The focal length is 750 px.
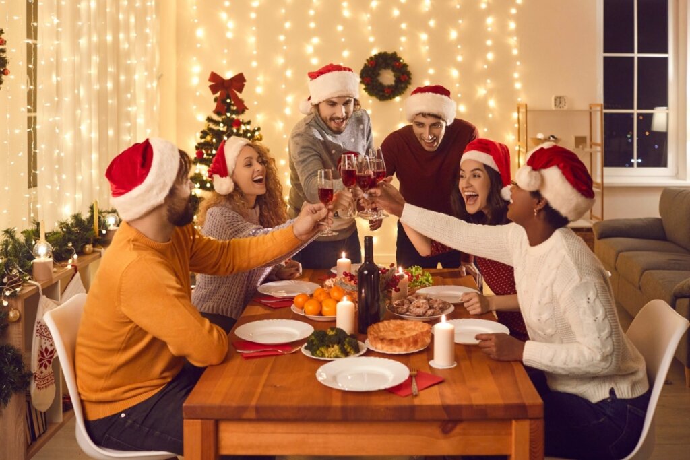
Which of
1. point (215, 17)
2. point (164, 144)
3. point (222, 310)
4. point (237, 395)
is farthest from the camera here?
point (215, 17)

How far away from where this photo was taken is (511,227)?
94.7 inches

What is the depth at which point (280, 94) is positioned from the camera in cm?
638

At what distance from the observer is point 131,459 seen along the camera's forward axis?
2.06m

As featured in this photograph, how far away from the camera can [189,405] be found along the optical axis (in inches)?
66.2

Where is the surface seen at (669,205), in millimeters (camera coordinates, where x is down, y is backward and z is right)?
(-182, -5449, 2371)

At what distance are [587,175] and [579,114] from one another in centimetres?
469

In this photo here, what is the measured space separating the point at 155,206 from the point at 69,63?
2.23 metres

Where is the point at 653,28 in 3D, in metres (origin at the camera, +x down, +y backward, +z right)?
(-1.80, -6.67, 2.76)

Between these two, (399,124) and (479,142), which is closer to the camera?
(479,142)

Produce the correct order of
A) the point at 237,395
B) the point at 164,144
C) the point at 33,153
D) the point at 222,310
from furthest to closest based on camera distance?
1. the point at 33,153
2. the point at 222,310
3. the point at 164,144
4. the point at 237,395

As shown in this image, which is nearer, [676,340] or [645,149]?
[676,340]

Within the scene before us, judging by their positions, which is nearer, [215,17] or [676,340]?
[676,340]

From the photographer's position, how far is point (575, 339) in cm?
196

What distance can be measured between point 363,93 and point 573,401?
186 inches

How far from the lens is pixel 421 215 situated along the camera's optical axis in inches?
104

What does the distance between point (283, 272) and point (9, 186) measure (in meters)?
1.27

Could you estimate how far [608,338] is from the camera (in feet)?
6.15

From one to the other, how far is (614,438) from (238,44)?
513 centimetres

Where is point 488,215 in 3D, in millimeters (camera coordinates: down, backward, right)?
(-58, -2904, 558)

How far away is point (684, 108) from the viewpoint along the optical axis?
6.51m

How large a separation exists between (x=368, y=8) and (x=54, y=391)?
4.39 m

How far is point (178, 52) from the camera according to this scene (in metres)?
6.36
